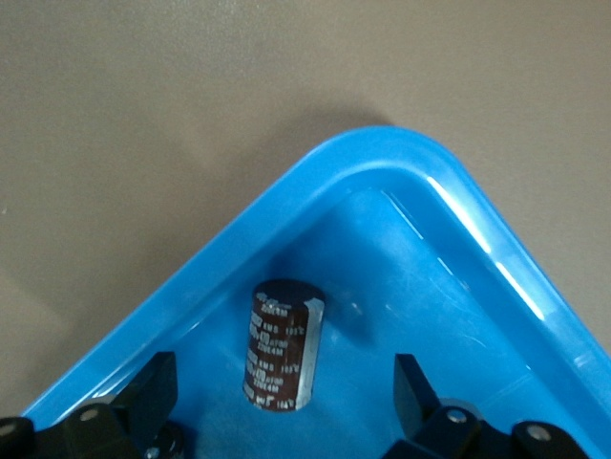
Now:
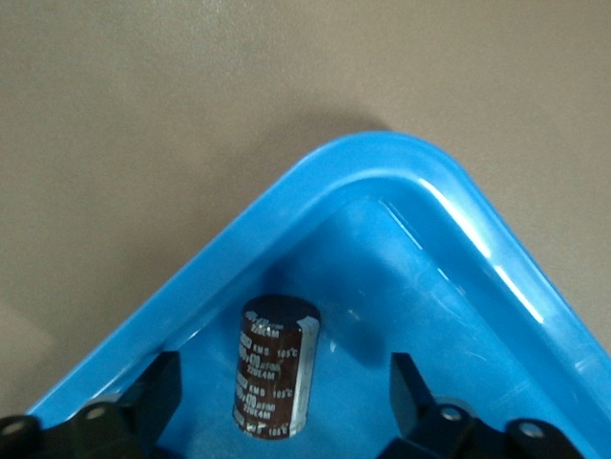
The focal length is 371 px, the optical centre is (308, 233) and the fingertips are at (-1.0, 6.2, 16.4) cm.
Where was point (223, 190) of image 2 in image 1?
[236, 180]
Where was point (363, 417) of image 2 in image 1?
[365, 396]
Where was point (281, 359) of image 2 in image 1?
[289, 337]
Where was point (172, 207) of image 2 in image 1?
[187, 196]
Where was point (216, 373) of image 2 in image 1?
[227, 350]
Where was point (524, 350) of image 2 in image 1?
[524, 342]
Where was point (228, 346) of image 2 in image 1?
[239, 326]
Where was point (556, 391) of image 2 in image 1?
[556, 385]
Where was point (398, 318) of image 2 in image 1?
[399, 303]
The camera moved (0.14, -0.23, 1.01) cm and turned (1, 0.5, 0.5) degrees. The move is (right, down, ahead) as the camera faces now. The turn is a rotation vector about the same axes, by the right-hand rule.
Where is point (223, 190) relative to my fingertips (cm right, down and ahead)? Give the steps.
In image 1: (236, 180)
Lens distortion: small
With the camera's turn undone = (236, 180) rotated by (-1, -0.5, -0.5) degrees = (232, 187)
Disparity in x = 232 - 223 = 9 px, too small to triangulate
Depth ≈ 14.6 cm
Right of the camera = (x - centre x) * depth / focal length = (223 - 308) * 14.6 / 371 = -3.3 cm
Down from the camera = (y - centre y) * depth / focal length = (190 - 233) * 14.6 / 371 = -1.7 cm
From the fingertips = (right, down, depth) - fingertips = (-3.3, -1.7, 14.6) - (-1.0, 6.2, 16.4) = (-2.3, -7.9, -1.8) cm
Between the fingers? no
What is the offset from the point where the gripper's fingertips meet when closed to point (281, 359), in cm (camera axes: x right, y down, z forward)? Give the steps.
In image 1: (289, 337)
Lens distortion: small
With the camera's turn undone = (289, 337) rotated by (-1, -0.5, -0.5) degrees = (287, 344)
Disparity in y = 344 - 359 = -15 px
Pixels from centre = 344 - 233 = 111 px
Depth = (focal length * move down - pixels from centre * move ahead) / disparity = (371 * (-0.23) - 111 * 1.01) / (-15) = (-85.33 - 112.11) / (-15) = -197.44 / (-15) = 13.2 cm
Right of the camera = (x - centre x) * depth / focal length = (281 - 308) * 13.2 / 371 = -1.0 cm
Down from the camera = (y - centre y) * depth / focal length = (359 - 233) * 13.2 / 371 = 4.5 cm
From the fingertips = (right, down, depth) - fingertips = (-1.0, 4.5, 13.2) - (-1.0, 6.2, 16.4) = (0.0, -1.7, -3.2) cm
Between the fingers? no
